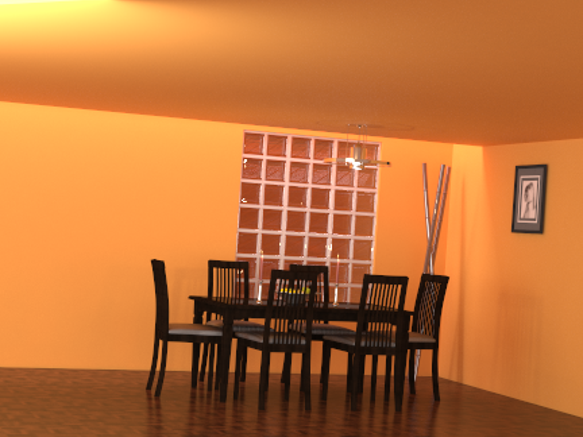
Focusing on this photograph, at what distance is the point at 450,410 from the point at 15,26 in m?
3.95

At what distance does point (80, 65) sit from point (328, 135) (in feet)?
11.4

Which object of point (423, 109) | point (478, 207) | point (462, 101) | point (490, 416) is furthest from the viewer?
point (478, 207)

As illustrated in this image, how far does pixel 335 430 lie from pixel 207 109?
2.12 m

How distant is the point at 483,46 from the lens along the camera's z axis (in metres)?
4.25

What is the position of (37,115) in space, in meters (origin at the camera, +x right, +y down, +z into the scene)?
(-1.69, -0.69, 7.90)

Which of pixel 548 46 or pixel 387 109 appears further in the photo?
pixel 387 109

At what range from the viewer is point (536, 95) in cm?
553

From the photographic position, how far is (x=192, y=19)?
4036 millimetres

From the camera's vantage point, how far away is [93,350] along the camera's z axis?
8059 millimetres

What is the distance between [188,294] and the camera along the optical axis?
8304 millimetres

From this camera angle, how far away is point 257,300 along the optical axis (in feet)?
24.6

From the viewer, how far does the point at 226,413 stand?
654 cm

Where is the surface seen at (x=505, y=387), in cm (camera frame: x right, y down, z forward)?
(145, 115, 818)

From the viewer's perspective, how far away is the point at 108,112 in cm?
808

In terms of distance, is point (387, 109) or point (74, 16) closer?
point (74, 16)

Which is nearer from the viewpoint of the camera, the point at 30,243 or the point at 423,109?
the point at 423,109

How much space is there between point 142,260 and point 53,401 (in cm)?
181

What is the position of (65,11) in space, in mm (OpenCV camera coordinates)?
(-762, -698, 4014)

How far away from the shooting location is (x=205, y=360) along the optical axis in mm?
7796

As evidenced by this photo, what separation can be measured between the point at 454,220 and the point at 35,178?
3.11m

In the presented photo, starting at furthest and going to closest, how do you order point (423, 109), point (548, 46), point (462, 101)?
point (423, 109), point (462, 101), point (548, 46)

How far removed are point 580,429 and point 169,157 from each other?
10.7ft
